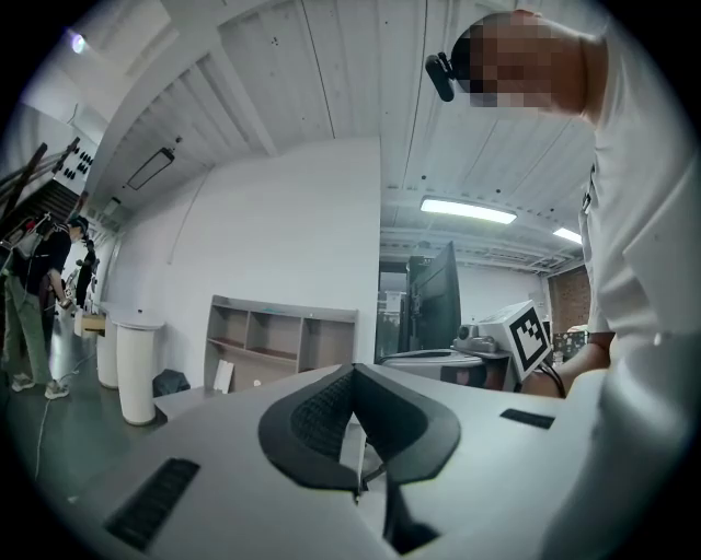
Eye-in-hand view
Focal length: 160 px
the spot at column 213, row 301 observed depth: 845 mm
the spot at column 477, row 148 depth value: 1144 mm
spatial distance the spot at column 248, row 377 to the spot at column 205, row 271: 900 mm
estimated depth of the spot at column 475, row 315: 3123 mm
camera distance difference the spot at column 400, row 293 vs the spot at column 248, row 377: 2735 mm
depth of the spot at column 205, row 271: 1076 mm
